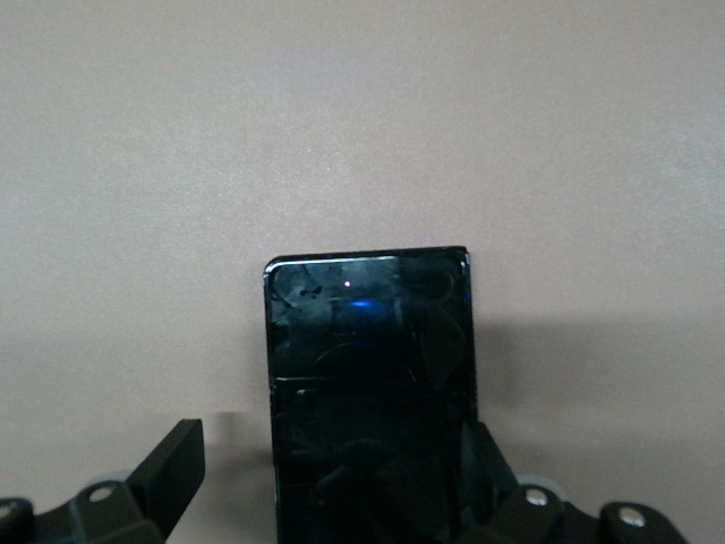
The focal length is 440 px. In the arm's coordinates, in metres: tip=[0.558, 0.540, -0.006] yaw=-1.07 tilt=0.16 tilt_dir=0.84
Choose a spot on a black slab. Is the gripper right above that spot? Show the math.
Black slab: at (368, 397)
Spot straight below the gripper: (336, 433)
Offset right in the picture ~ 0.014 m
Offset up in the picture ~ 0.017 m
Picture right, in the arm's axes = (cos(yaw), sin(yaw)) = (cos(-1.07), sin(-1.07)) = (0.480, -0.877)
Picture up, in the arm's axes = (-sin(yaw), cos(yaw)) = (0.877, 0.480)
Move = offset right * picture right + offset up * picture up = 0.014 * (0.480, -0.877) + 0.017 * (0.877, 0.480) = (0.022, -0.004) m
Target = tip + move = (0.558, 0.540) + (0.022, -0.004) = (0.580, 0.536) m
Distance to move = sqrt(0.022**2 + (-0.004)**2) = 0.022 m
Lined up (within 0.02 m)? 0.022 >= 0.02, so no
